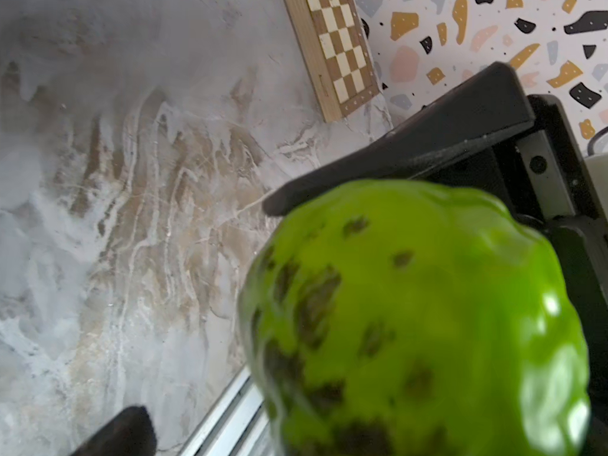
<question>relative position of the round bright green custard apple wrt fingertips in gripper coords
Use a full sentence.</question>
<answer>The move that takes the tool tip to the round bright green custard apple, in its own frame, is 0.009 metres to the right, 0.044 metres up and 0.018 metres back.</answer>
